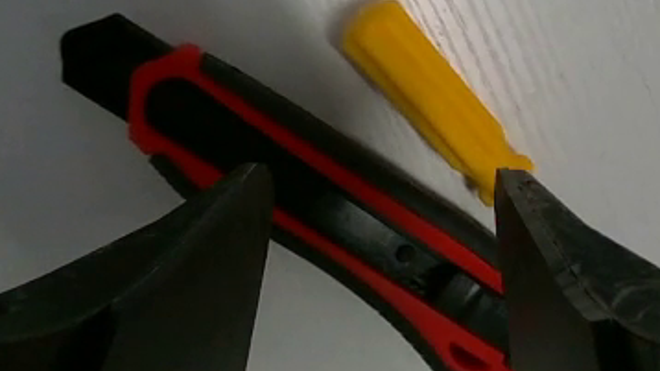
Q1. If the jaws kept going straight ahead, would they pass within 5.1 centimeters of the red-and-black utility knife near (353, 215)? Return a boolean.
A1. true

Q2. How far is the red-and-black utility knife near (353, 215) beyond where the jaws currently end, along the gripper axis (centimeters)? Leave out the unit.
A2. 1.1

